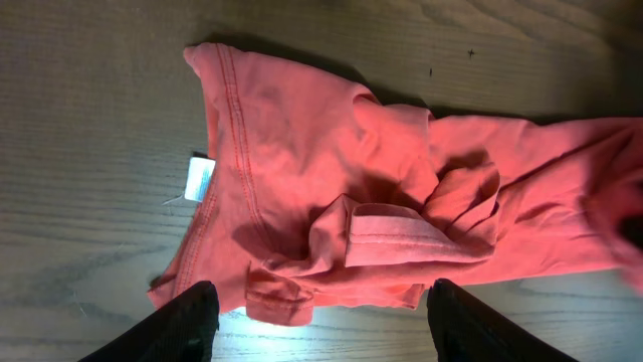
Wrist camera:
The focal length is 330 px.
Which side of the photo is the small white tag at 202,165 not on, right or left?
right
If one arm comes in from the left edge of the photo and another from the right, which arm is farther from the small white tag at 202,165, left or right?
right
